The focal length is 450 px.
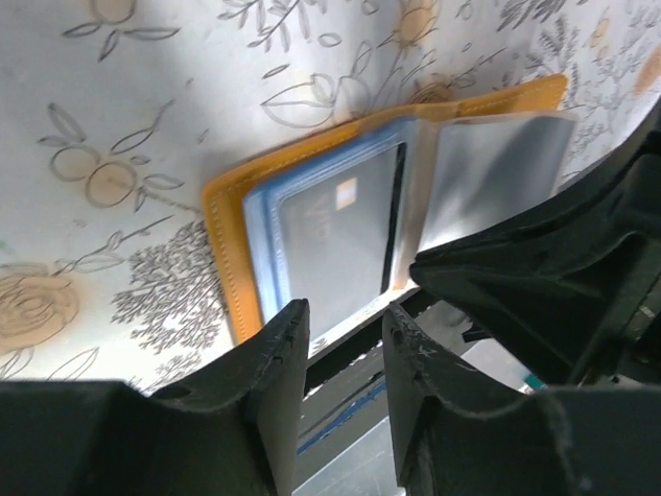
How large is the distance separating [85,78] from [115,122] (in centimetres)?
1.1

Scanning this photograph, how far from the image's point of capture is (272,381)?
0.080 m

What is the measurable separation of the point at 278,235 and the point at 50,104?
0.233 ft

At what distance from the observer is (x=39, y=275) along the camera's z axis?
0.386 ft

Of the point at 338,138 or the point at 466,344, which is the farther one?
the point at 466,344

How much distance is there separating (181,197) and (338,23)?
67 mm

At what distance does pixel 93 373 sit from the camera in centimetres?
14.9

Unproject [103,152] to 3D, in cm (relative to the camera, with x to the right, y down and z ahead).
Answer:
(-5.4, -2.3, 10.9)

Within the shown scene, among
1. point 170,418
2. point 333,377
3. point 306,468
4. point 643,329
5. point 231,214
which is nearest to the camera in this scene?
point 170,418

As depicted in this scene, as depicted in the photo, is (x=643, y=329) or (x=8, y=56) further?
(x=643, y=329)

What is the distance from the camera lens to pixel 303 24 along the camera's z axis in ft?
0.395

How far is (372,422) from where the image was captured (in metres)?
0.347

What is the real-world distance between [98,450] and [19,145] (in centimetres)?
8.9

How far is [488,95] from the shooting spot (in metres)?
0.178

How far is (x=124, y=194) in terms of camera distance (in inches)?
4.66

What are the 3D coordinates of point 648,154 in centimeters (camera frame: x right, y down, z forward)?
(7.2, -2.1, 9.8)

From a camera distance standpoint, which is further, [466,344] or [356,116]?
[466,344]

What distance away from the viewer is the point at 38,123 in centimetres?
9.7

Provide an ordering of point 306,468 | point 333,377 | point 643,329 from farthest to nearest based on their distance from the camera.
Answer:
1. point 306,468
2. point 333,377
3. point 643,329

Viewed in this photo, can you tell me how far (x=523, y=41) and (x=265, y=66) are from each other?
123mm

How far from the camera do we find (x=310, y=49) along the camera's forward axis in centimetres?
12.6

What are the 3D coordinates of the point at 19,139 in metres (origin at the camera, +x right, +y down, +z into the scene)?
(-0.066, -0.023, 0.097)

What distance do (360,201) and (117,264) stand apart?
0.082 m
